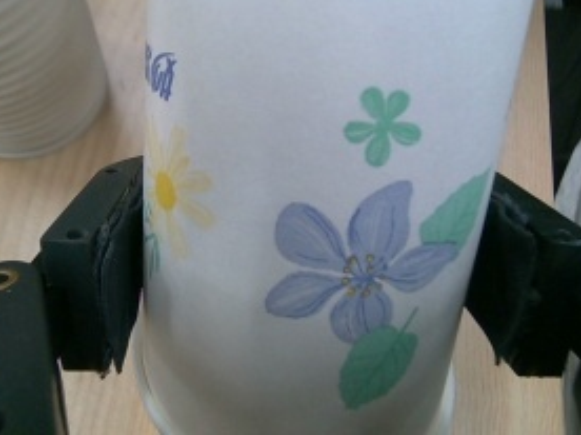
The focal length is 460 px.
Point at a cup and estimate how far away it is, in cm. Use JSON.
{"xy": [333, 38], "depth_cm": 5.4}
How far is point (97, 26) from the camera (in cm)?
21.6
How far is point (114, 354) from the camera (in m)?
0.079
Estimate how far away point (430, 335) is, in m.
0.074
